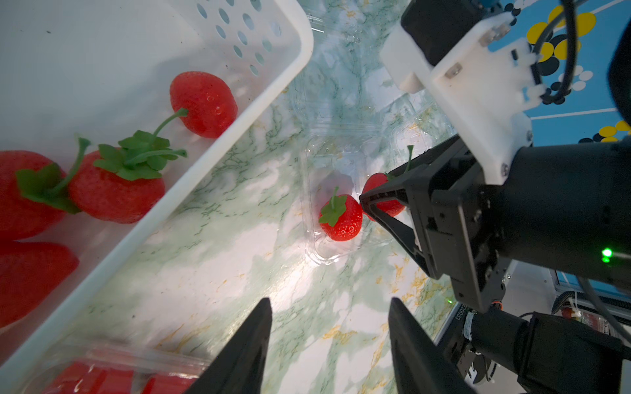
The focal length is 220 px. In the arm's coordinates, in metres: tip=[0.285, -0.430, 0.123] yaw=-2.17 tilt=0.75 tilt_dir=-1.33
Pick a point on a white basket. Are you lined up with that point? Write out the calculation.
White basket: pixel (93, 58)
Where the gripper would land if lowered straight down: (258, 258)
Gap right in the picture: about -0.103 m
Gap up in the picture: about 0.127 m
Picture right, in the arm's axes = (cos(yaw), sin(yaw)) = (cos(-2.17), sin(-2.17)) = (-0.564, -0.826)
Picture up, in the arm's axes = (-sin(yaw), cos(yaw)) = (0.826, -0.564)
Move = gap right * picture right + gap up * picture up = -0.103 * (-0.564, -0.826) + 0.127 * (0.826, -0.564) = (0.163, 0.013) m
Goal = tip + move = (0.285, -0.430) + (0.163, 0.013) = (0.448, -0.417) m
Distance to move = sqrt(0.163^2 + 0.013^2) = 0.164 m
Lined up (within 0.02 m)? 0.164 >= 0.02, so no
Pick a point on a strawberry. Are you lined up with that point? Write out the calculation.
Strawberry: pixel (200, 92)
Where the gripper would land if lowered straight down: (258, 258)
Gap right in the picture: about -0.046 m
Gap up in the picture: about 0.110 m
Picture right, in the arm's axes = (cos(yaw), sin(yaw)) = (cos(-2.17), sin(-2.17)) = (-0.564, -0.826)
Picture up, in the arm's axes = (-sin(yaw), cos(yaw)) = (0.826, -0.564)
Move = gap right * picture right + gap up * picture up = -0.046 * (-0.564, -0.826) + 0.110 * (0.826, -0.564) = (0.117, -0.024) m
Goal = tip + move = (0.285, -0.430) + (0.117, -0.024) = (0.402, -0.454) m
Distance to move = sqrt(0.117^2 + (-0.024)^2) = 0.119 m
Lined up (within 0.02 m)? 0.119 >= 0.02, so no
